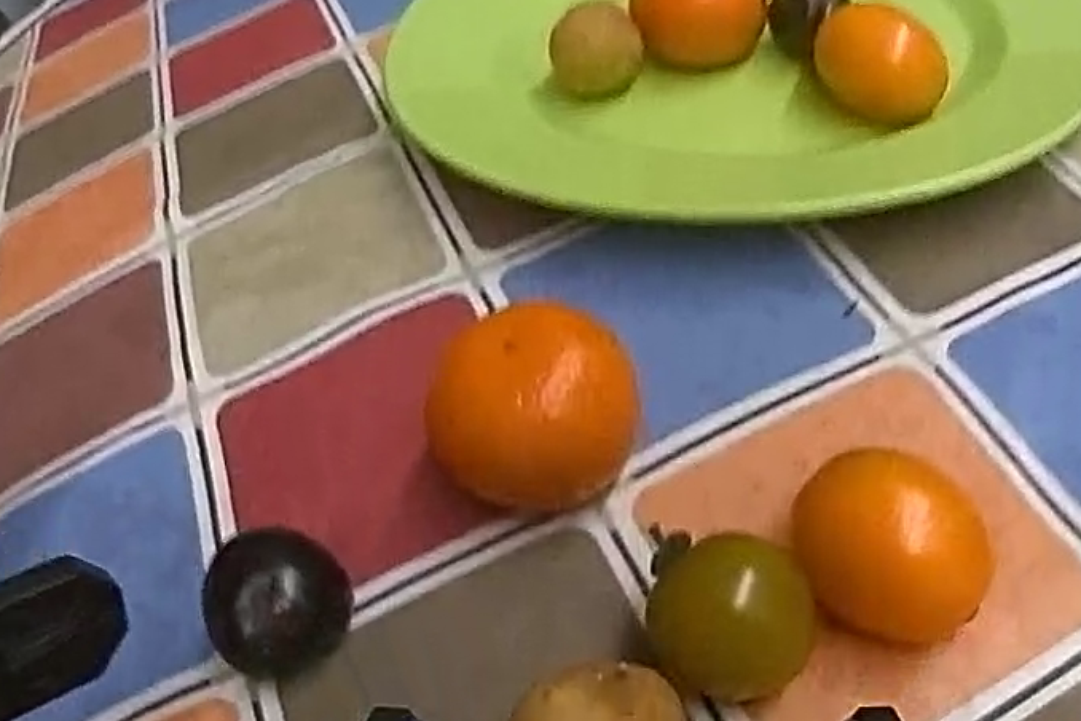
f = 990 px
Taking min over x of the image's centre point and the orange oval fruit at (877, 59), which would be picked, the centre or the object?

The centre.

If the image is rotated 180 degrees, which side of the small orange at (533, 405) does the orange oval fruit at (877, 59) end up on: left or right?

Left.

